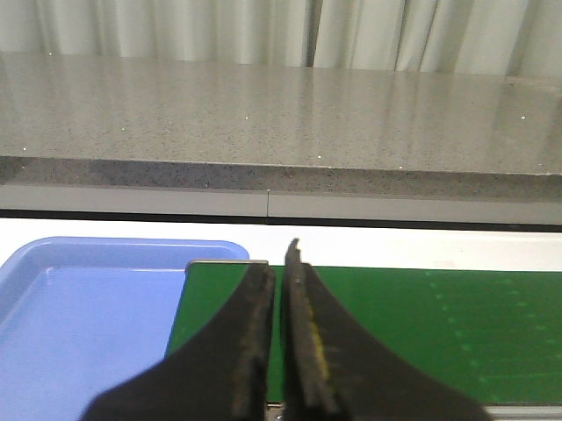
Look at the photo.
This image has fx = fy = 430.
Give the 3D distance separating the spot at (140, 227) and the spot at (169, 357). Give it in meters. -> 0.562 m
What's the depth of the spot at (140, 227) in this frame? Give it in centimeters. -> 60.0 cm
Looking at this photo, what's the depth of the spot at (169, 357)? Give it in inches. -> 2.7 in
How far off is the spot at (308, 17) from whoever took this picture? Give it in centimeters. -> 103.7 cm
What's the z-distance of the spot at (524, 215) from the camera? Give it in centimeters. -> 61.0 cm
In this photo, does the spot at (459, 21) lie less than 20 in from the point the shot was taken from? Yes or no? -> no
